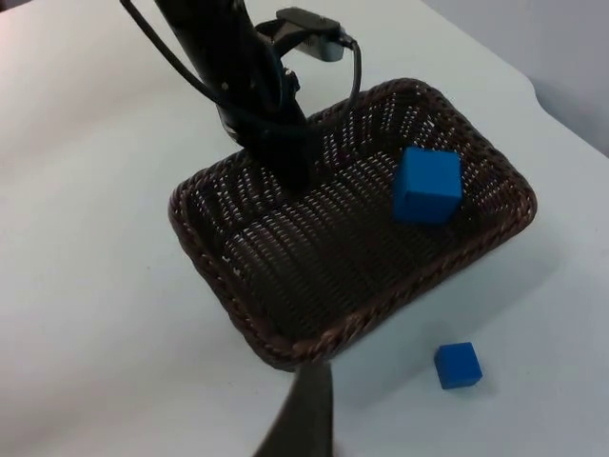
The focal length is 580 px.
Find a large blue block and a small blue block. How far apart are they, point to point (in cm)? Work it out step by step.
Large blue block: pixel (427, 184), depth ~ 52.9 cm
Small blue block: pixel (457, 364), depth ~ 48.0 cm
Gap in the image plane ~ 15.4 cm
Depth gap = 52.9 - 48.0 = 4.9 cm
Straight-line distance = sqrt(gap in the image plane**2 + depth gap**2) = sqrt(15.4**2 + 4.9**2) = 16.2 cm
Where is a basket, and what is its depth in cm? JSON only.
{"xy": [286, 351], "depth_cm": 43.8}
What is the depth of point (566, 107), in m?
0.697
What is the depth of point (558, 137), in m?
0.664
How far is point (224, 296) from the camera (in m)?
0.463
